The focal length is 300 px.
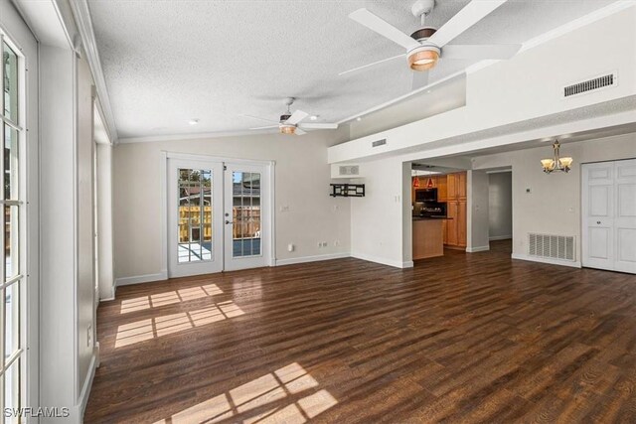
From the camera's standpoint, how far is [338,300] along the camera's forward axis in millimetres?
4105

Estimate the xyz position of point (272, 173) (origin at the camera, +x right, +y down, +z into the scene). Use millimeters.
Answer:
(-955, -819, 6359)

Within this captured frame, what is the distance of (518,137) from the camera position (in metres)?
4.14

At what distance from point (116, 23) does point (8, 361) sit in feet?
6.94

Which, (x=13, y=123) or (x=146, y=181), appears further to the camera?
(x=146, y=181)

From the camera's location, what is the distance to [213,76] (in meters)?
3.12

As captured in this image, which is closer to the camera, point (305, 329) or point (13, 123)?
point (13, 123)

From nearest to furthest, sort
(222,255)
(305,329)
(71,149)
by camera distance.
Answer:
(71,149) < (305,329) < (222,255)

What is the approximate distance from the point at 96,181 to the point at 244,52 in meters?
2.74

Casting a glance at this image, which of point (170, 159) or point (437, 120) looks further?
point (170, 159)

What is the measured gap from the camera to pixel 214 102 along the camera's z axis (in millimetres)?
3877

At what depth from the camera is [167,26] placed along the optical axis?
2.21m

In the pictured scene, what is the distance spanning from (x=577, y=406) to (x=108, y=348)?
3676 mm

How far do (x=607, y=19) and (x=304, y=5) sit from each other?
9.09 ft

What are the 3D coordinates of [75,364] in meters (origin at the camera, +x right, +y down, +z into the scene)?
(-1.37, 0.86, 1.70)

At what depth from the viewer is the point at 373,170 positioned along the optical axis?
6.89m

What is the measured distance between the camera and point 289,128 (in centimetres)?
439

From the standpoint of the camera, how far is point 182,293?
176 inches

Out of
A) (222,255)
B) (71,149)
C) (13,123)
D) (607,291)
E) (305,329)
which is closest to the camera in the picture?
(13,123)

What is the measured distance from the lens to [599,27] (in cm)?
277

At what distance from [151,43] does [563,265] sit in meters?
7.85

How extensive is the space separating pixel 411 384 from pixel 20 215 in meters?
2.56

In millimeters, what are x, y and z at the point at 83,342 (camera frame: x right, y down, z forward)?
(-1530, 851, 1968)
